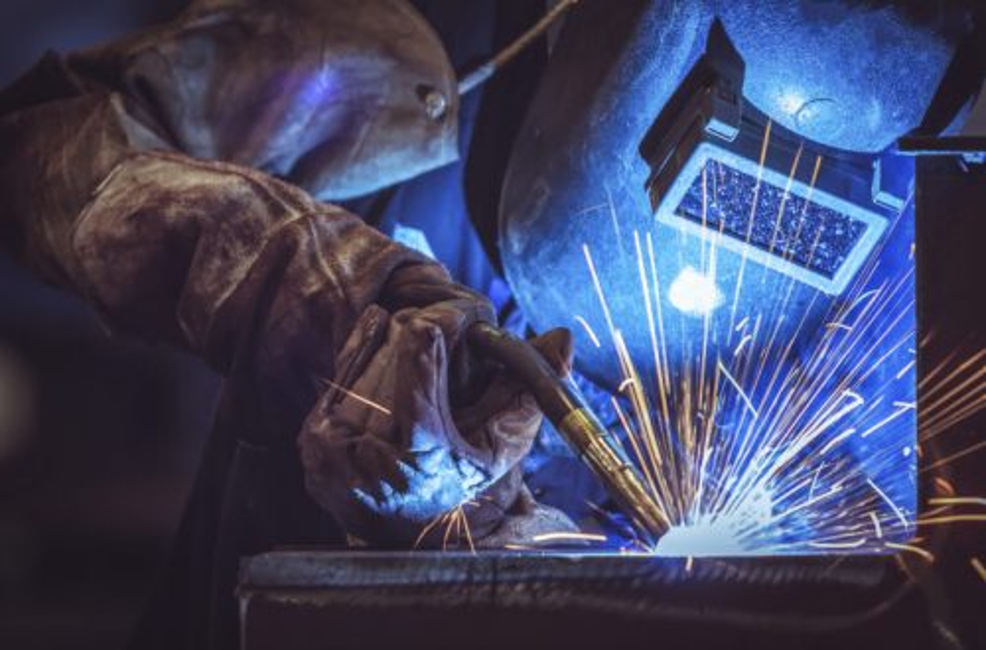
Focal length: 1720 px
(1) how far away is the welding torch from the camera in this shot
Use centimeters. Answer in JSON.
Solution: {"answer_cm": 87.0}
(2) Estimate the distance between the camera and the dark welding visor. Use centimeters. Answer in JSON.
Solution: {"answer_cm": 102.2}
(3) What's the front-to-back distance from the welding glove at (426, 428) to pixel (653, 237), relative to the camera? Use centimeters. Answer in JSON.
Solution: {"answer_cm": 28.1}
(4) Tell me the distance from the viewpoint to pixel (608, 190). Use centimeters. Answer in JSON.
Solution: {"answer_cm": 113.1}
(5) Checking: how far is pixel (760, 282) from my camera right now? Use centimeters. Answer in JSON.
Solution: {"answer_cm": 110.4}
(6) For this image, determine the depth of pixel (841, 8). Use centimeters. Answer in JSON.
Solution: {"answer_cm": 94.3}
